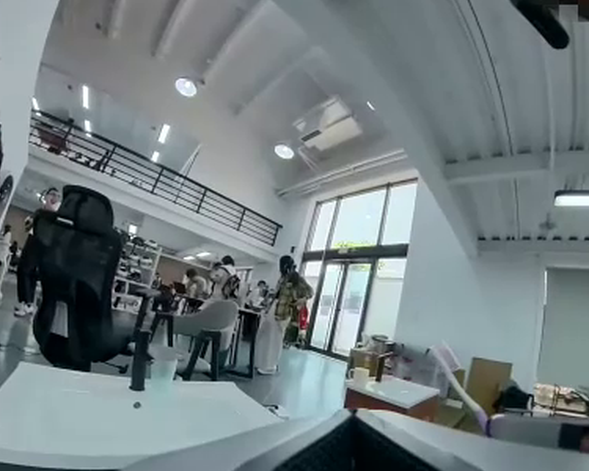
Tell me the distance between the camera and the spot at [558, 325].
1.83 m
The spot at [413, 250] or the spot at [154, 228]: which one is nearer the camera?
The spot at [413, 250]
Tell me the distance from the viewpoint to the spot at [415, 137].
1.73 m
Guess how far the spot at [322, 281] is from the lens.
5.82 m
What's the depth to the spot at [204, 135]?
6.27 m
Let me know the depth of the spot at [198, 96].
5.99 m
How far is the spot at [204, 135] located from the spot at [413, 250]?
5.78 m
